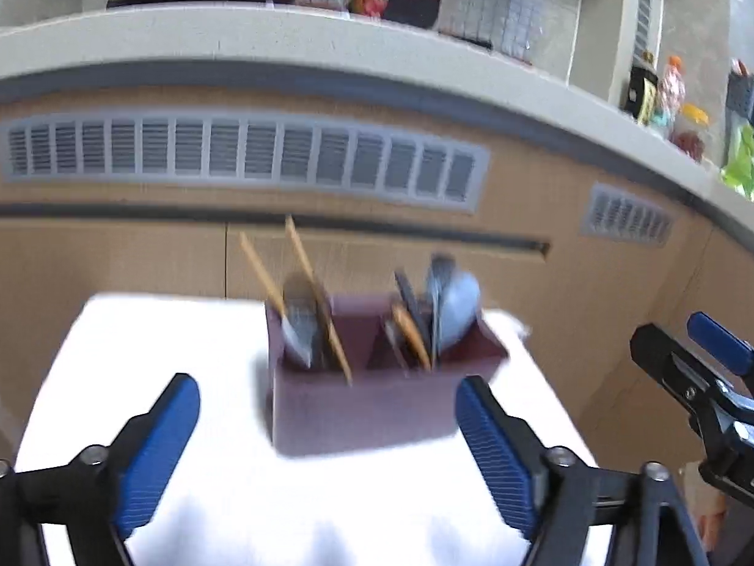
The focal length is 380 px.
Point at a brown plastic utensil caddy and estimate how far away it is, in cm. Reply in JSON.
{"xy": [390, 404], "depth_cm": 24.9}
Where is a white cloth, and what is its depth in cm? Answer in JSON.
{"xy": [380, 551], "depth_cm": 21.7}
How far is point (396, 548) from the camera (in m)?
0.219
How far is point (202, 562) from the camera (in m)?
0.190
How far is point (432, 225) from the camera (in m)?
0.438
